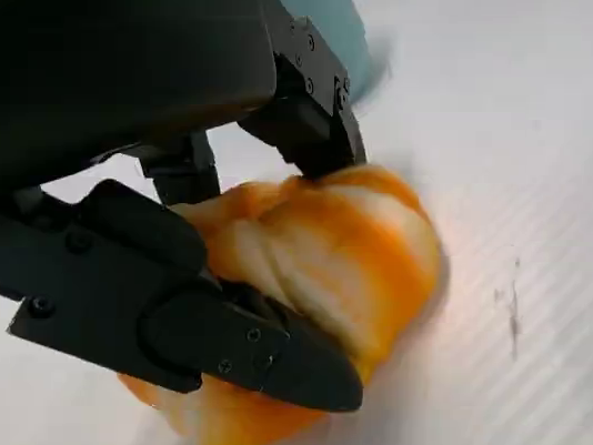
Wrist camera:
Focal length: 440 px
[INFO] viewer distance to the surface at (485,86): 0.177 m
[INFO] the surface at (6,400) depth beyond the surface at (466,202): 0.081 m
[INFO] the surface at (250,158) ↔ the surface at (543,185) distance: 0.154 m
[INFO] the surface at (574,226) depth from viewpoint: 0.119 m
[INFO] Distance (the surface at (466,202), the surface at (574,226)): 0.033 m
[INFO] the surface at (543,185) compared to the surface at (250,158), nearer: the surface at (543,185)
